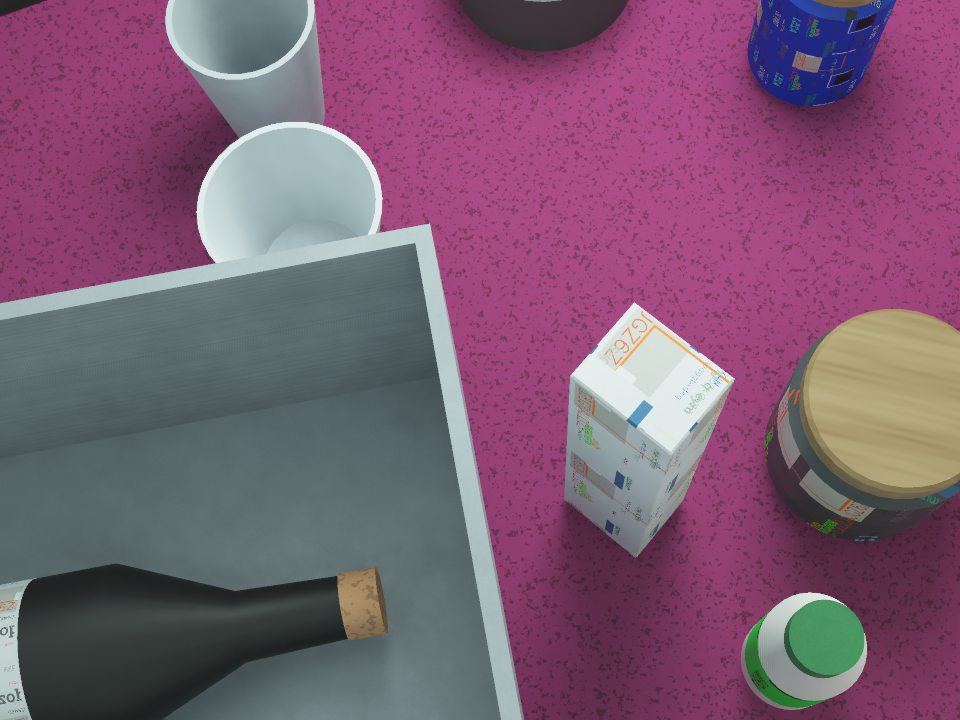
### How far is the box seen at x=639, y=427 from the bottle seen at x=804, y=652? Reply in plain English.
The segment joining the box seen at x=639, y=427 and the bottle seen at x=804, y=652 has a length of 143 millimeters.

### How far is the surface at x=846, y=292 from the jar seen at x=870, y=426? Reply in plain English.
The segment joining the surface at x=846, y=292 and the jar seen at x=870, y=426 has a length of 136 millimeters.

### How far is the cup seen at x=287, y=192 from the surface at x=806, y=707? Reply in plain English.
The segment joining the cup seen at x=287, y=192 and the surface at x=806, y=707 has a length of 353 millimeters.

### How far is the surface at x=787, y=354 from the surface at x=724, y=507? Reply in plain English.
The segment joining the surface at x=787, y=354 and the surface at x=724, y=507 has a length of 85 millimeters.

### How far is the surface at x=43, y=563 from the surface at x=192, y=549? Reply in plain English.
The segment joining the surface at x=43, y=563 and the surface at x=192, y=549 has a length of 73 millimeters.

### Between the jar seen at x=870, y=426 and the cup seen at x=287, y=192, which is further from where the shot was taken? Reply in plain English.
Seen from the camera, of the cup seen at x=287, y=192 and the jar seen at x=870, y=426 the further one is the cup.

